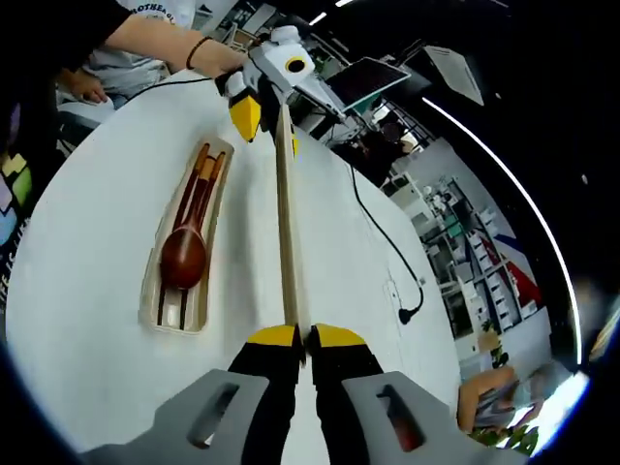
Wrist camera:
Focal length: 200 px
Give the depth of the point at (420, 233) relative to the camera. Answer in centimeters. 360.1 centimeters
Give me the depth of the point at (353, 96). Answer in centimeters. 48.9 centimeters
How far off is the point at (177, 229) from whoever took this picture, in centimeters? 14.9 centimeters
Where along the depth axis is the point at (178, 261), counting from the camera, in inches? 5.0 inches
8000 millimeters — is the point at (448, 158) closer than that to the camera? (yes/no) Yes
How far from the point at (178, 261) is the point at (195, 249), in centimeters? 1.9 centimeters
